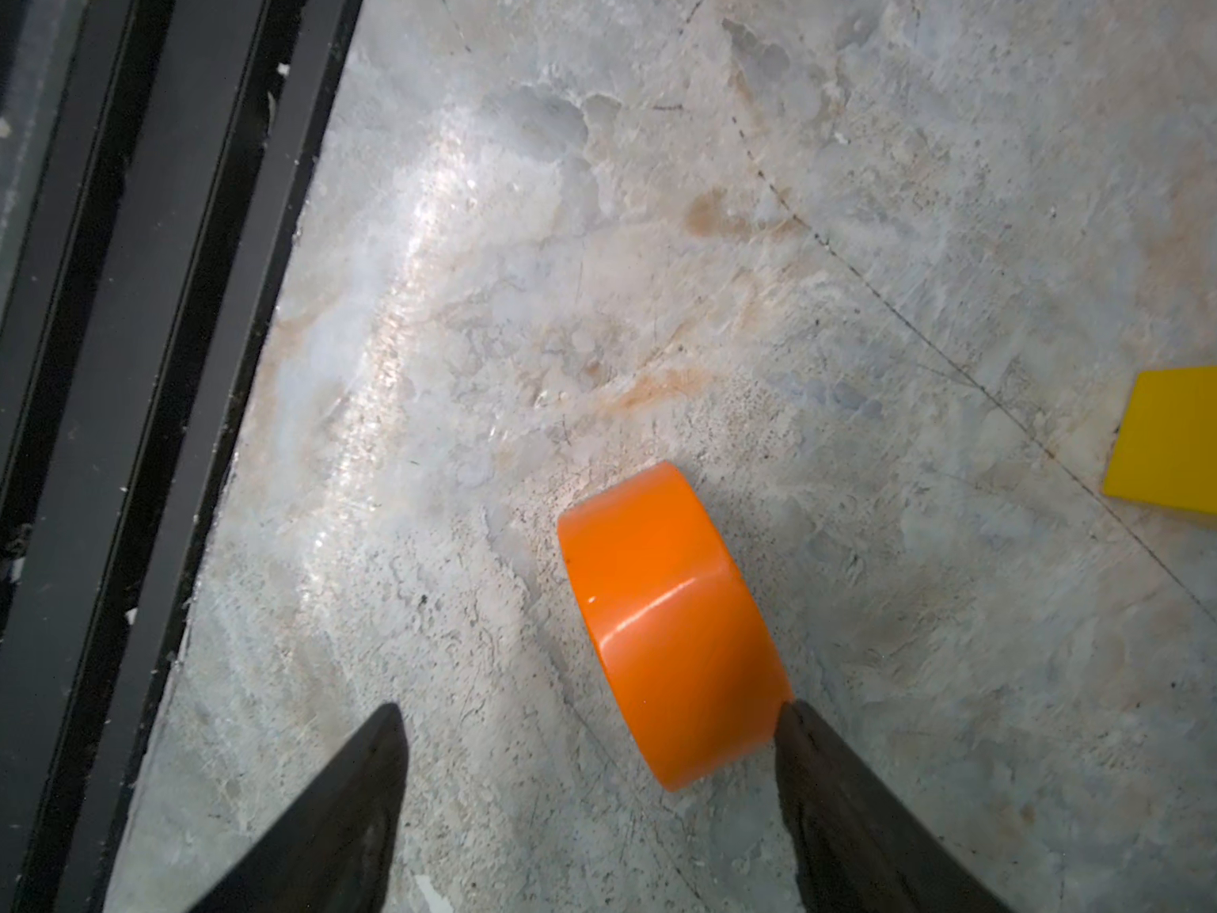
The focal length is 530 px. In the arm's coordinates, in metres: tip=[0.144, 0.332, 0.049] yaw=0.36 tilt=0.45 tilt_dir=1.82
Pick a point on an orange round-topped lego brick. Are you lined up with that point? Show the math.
Orange round-topped lego brick: pixel (670, 621)
Spot straight below the gripper: (572, 638)
Gap right in the image ≈ 0.018 m
Gap up in the image ≈ 0.016 m
Image right, in the arm's axes = (cos(yaw), sin(yaw)) = (cos(0.36), sin(0.36)) = (0.936, 0.352)
Image up, in the arm's axes = (-sin(yaw), cos(yaw)) = (-0.352, 0.936)
Move = gap right * image right + gap up * image up = 0.018 * (0.936, 0.352) + 0.016 * (-0.352, 0.936) = (0.011, 0.021) m
Goal = tip + move = (0.144, 0.332) + (0.011, 0.021) = (0.155, 0.353) m
Distance to move = sqrt(0.011^2 + 0.021^2) = 0.024 m
Lined up (within 0.02 m)? 0.024 >= 0.02, so no
